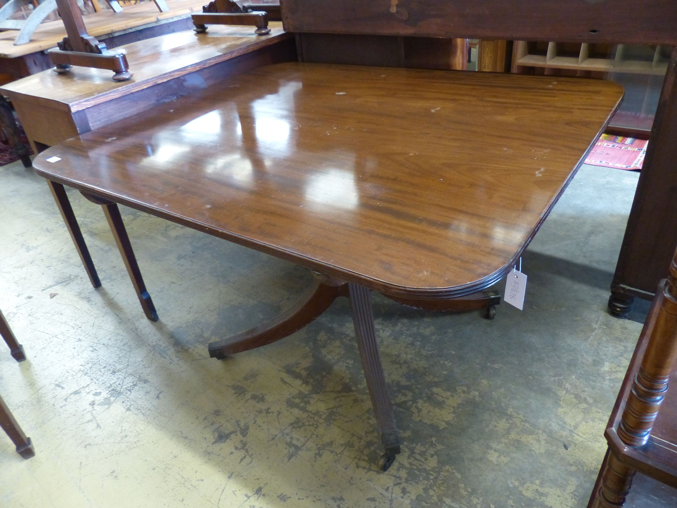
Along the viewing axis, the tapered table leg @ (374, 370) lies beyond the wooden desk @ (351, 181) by 0.31 m.
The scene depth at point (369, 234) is 1.20 m.
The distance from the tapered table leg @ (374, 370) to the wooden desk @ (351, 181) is 0.55 m.
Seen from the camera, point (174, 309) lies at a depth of 2.27 m.
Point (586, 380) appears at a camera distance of 1.80 m.
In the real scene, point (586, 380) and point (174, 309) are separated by 1.33 m, point to point.
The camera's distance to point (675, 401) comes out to 1.17 m.
